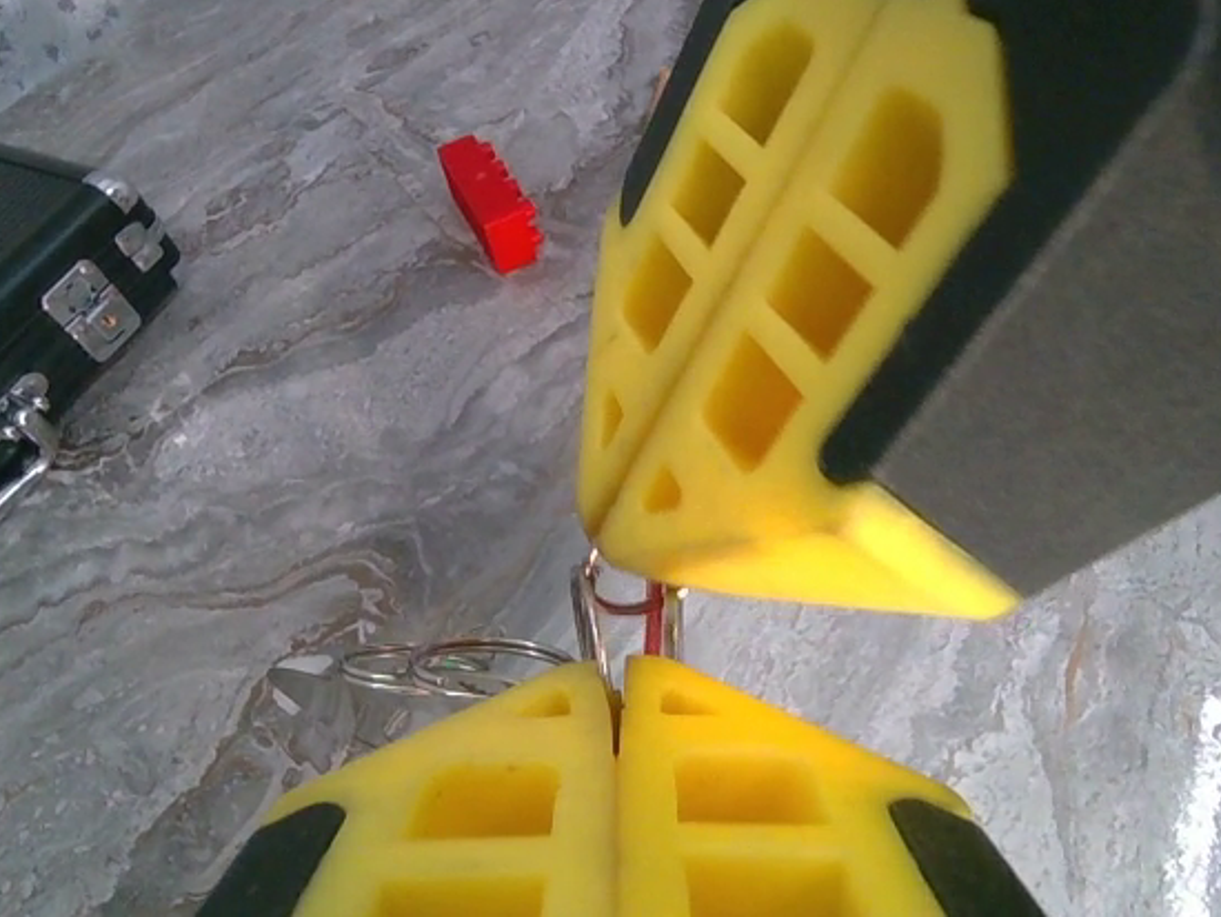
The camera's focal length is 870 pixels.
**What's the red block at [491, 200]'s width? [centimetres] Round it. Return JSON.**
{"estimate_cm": 3}

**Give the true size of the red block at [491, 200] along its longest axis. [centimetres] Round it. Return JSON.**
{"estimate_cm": 7}

